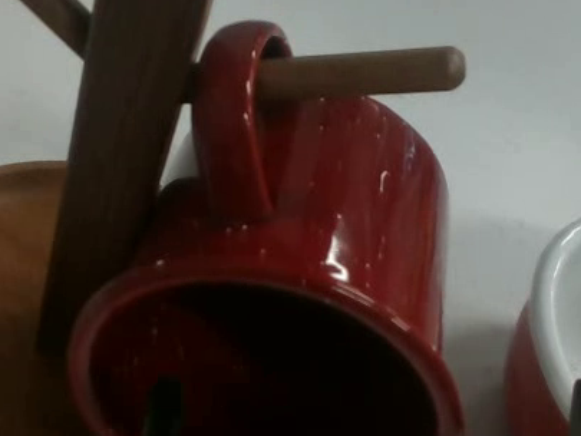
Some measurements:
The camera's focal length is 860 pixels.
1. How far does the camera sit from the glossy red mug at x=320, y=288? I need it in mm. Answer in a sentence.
In camera coordinates, the glossy red mug at x=320, y=288 has a depth of 191 millimeters.
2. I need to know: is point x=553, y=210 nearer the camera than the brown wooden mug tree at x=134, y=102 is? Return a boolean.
false
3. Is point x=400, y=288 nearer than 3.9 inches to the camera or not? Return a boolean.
false
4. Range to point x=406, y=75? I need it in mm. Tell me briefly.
The camera sees point x=406, y=75 at a depth of 186 millimeters.
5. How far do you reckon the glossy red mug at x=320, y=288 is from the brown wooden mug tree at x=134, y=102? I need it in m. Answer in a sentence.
In the real scene, the glossy red mug at x=320, y=288 and the brown wooden mug tree at x=134, y=102 are separated by 0.060 meters, point to point.
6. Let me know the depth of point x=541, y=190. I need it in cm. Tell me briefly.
In camera coordinates, point x=541, y=190 has a depth of 45.3 centimeters.
